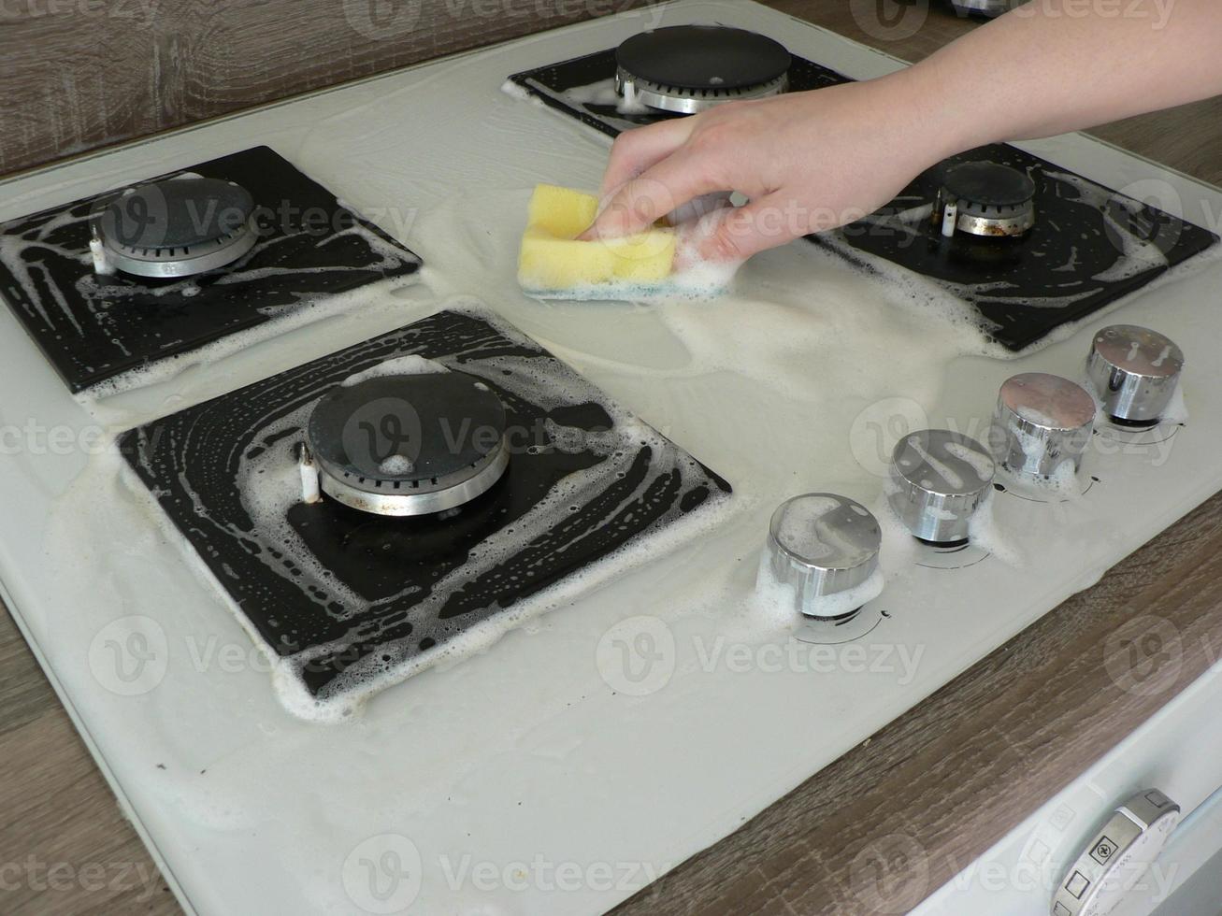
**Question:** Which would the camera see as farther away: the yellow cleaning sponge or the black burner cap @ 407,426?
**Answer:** yellow cleaning sponge

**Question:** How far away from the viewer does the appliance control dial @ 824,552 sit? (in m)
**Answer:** 0.63

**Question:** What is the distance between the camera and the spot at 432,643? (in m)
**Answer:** 0.62

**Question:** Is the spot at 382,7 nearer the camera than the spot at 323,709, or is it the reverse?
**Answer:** spot at 323,709

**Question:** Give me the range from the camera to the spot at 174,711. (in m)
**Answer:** 0.60

